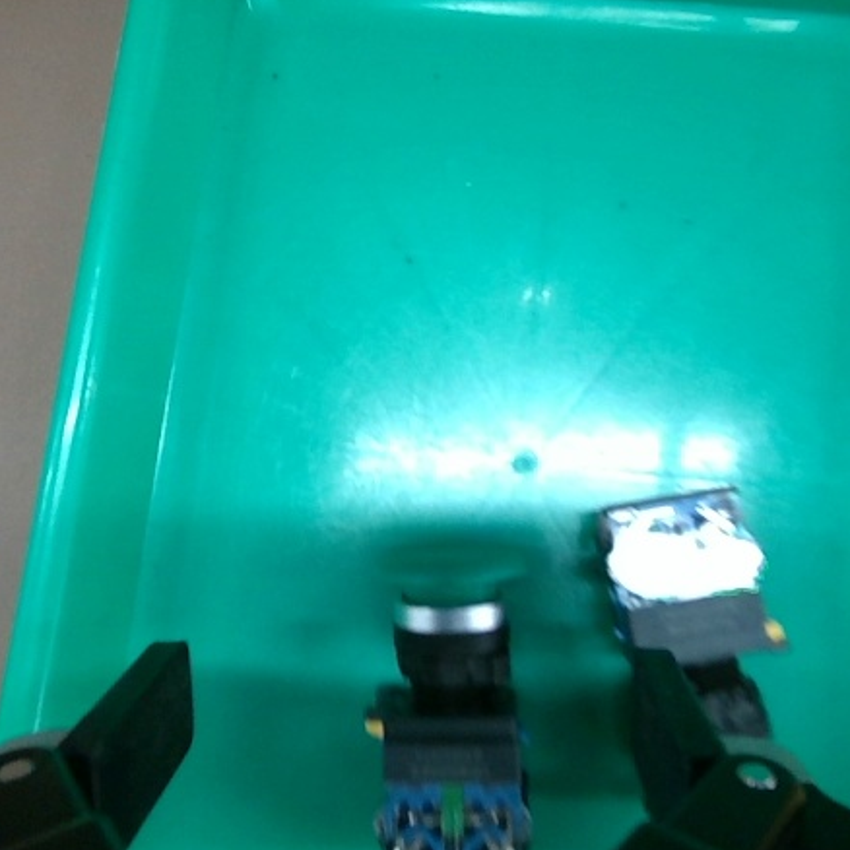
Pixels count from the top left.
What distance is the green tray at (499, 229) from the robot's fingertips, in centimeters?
The separation between the fingertips and the green tray at (499, 229) measures 12.6 centimeters.
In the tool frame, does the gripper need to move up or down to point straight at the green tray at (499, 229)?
In the gripper's frame, the vertical direction toward the green tray at (499, 229) is up.
